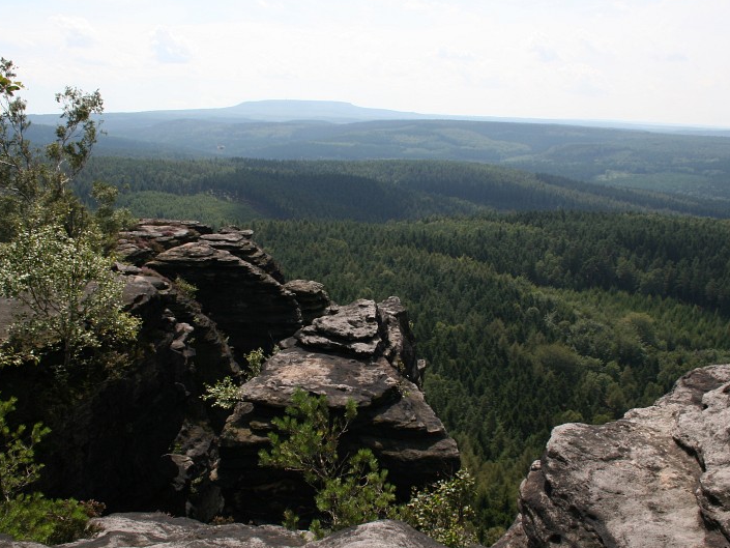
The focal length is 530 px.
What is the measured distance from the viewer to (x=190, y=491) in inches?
1227

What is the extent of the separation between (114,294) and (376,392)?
1476cm

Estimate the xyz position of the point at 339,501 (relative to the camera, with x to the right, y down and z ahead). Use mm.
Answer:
(-890, 7847, 17921)

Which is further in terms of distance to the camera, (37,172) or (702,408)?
(37,172)

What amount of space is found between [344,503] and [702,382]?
14300 mm

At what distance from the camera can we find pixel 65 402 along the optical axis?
73.8 feet

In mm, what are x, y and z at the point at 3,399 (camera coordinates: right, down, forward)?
(-14375, 4999, 20904)

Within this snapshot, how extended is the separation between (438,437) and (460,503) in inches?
226

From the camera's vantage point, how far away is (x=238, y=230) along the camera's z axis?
5448 centimetres

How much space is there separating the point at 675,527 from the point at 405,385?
20.9m

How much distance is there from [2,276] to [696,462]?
81.7ft

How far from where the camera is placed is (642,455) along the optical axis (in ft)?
50.8

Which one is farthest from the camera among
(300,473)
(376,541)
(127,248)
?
(127,248)

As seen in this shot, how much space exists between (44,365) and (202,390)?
1828cm

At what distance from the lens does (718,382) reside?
1959 centimetres

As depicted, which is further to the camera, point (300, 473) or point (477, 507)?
point (477, 507)

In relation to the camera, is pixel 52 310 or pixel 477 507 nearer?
pixel 52 310

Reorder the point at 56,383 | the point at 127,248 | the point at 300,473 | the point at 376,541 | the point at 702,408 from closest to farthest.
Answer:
the point at 376,541, the point at 702,408, the point at 56,383, the point at 300,473, the point at 127,248

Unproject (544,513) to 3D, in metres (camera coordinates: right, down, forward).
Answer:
(5.09, 6.80, 14.74)

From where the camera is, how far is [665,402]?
62.8ft

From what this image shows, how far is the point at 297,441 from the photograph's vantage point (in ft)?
61.0

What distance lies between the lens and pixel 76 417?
2296 cm

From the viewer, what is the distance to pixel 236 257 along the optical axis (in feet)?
151
